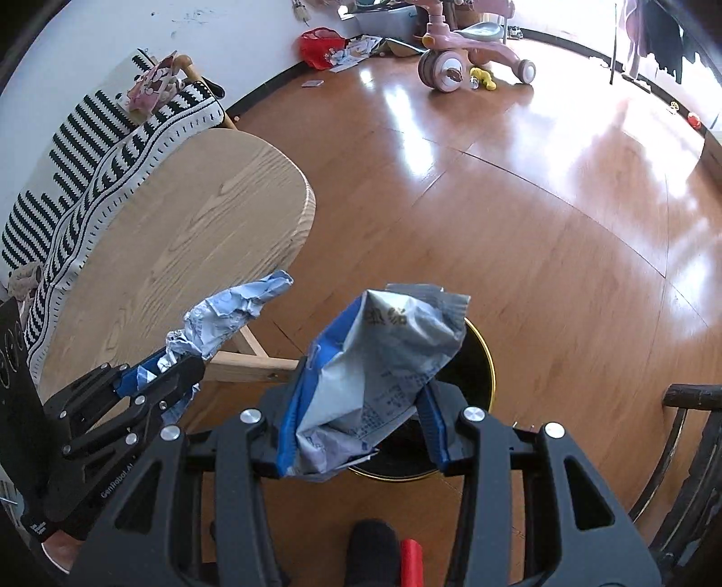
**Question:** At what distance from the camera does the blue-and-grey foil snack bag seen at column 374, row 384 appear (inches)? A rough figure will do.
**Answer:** 4 inches

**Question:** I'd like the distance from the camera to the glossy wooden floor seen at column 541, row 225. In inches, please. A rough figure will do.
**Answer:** 24 inches

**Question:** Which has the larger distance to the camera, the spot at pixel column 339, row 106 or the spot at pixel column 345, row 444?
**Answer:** the spot at pixel column 339, row 106

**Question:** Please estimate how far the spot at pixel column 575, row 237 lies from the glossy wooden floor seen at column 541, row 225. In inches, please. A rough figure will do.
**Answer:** 4 inches

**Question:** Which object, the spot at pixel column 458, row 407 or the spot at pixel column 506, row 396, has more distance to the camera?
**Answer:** the spot at pixel column 506, row 396

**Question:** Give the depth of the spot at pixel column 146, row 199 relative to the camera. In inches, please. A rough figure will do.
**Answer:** 14 inches

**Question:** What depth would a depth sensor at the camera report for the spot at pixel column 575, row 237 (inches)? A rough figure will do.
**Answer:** 23 inches

